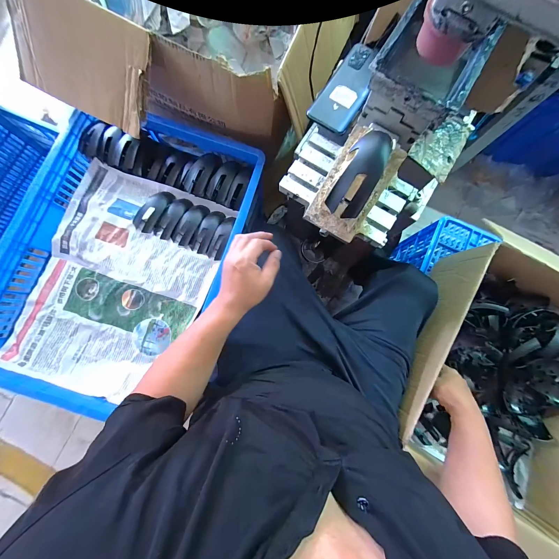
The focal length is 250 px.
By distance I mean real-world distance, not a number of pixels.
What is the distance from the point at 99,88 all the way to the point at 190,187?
0.24m

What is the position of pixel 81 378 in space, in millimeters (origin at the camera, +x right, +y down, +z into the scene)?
(-443, 221, 550)

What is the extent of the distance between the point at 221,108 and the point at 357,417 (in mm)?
649

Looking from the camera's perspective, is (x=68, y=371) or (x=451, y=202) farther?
(x=451, y=202)

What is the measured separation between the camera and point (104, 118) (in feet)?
1.64

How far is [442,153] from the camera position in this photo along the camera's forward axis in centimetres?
41.8

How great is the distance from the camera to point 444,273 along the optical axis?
0.64 m

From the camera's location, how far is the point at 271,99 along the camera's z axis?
19.38 inches

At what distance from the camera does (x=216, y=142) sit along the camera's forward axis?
0.61m

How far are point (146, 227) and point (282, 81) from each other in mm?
429

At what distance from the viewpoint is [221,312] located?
40.2cm

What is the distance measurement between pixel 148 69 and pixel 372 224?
493 millimetres

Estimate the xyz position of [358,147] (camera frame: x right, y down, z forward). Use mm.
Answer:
(106, -176, 329)

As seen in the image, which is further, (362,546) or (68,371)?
(68,371)

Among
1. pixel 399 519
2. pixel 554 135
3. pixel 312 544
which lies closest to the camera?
pixel 312 544

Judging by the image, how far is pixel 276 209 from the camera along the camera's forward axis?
0.96 metres

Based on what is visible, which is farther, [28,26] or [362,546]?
[28,26]

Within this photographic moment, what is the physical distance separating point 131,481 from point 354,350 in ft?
1.39

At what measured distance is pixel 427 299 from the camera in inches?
21.64

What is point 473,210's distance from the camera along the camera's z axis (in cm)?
120.7

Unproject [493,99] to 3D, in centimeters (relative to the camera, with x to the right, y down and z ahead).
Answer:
(38.4, -32.3, 44.1)

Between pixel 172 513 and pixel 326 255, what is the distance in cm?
93.1

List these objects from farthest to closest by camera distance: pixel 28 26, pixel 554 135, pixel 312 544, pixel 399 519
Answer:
pixel 554 135 > pixel 28 26 > pixel 399 519 > pixel 312 544
